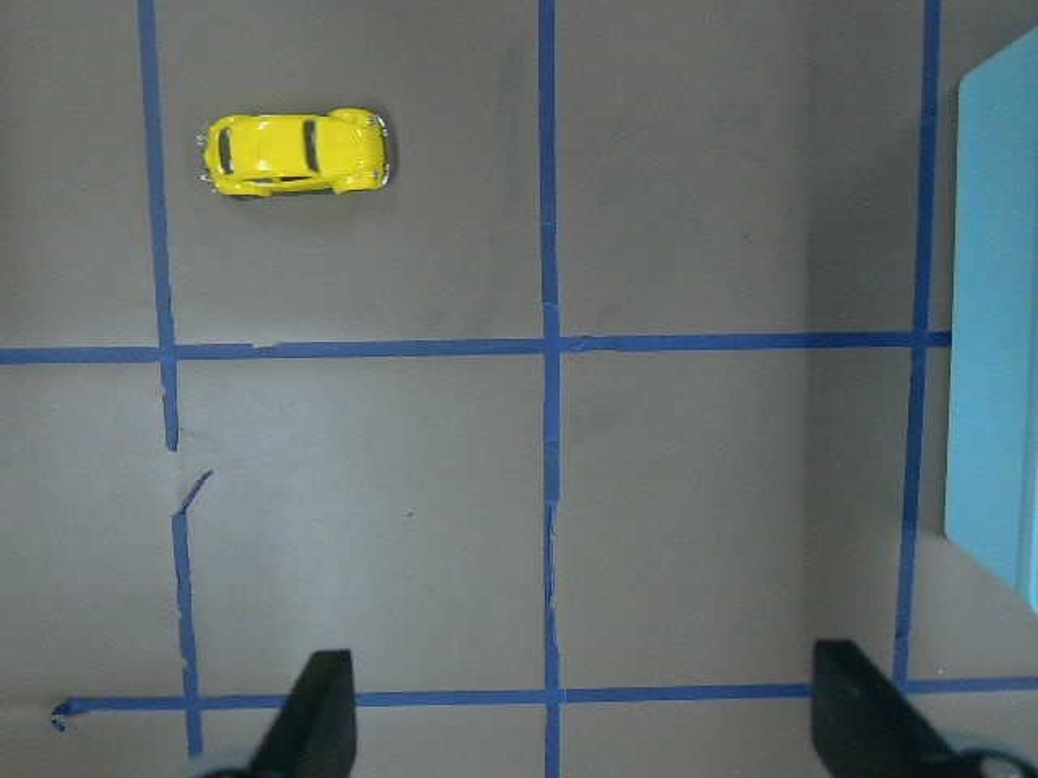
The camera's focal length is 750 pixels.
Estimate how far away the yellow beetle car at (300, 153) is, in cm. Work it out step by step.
True size ≈ 10.7 cm
Endpoints: (204, 159), (384, 148)
Apparent size = √((384 - 204)² + (159 - 148)²) = 180 px
Depth = focal length · true size / apparent size = 750 · 10.7 / 180 = 44.6 cm
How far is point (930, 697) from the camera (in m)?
0.52
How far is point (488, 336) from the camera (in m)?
0.48
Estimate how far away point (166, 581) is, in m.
0.50
